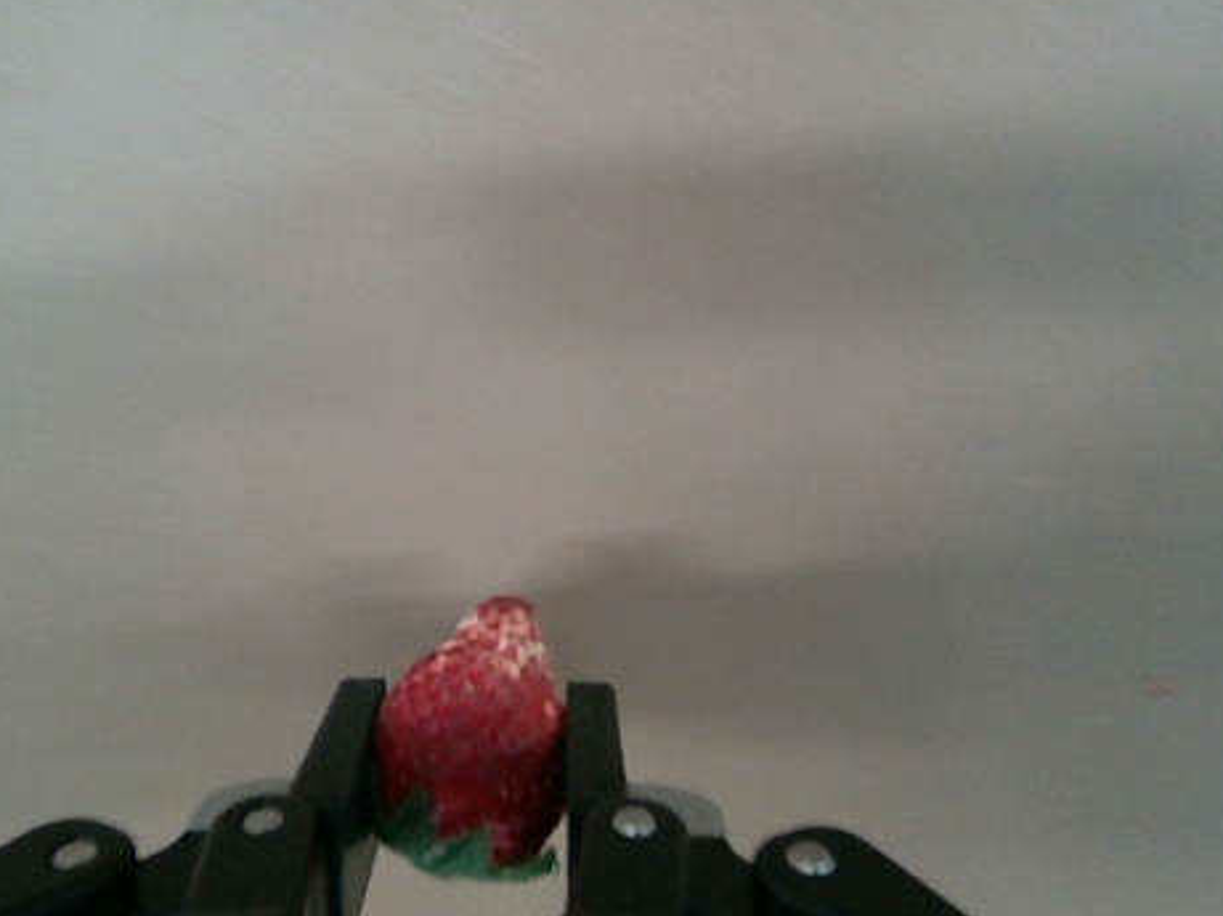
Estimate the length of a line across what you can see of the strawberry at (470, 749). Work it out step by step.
Actual size ≈ 3.9 cm
Edge pixels: (470, 614), (470, 874)
Size in the image = 874 - 614 = 260 px
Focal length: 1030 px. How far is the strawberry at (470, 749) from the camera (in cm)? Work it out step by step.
Depth = focal length * actual size / size in the image = 1030 * 3.9 / 260 = 15.4 cm
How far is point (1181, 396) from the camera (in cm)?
17.7
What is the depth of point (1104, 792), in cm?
19.6
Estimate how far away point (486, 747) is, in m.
0.15
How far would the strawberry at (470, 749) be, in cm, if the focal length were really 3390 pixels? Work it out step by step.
Depth = focal length * actual size / size in the image = 3390 * 3.9 / 260 = 50.9 cm
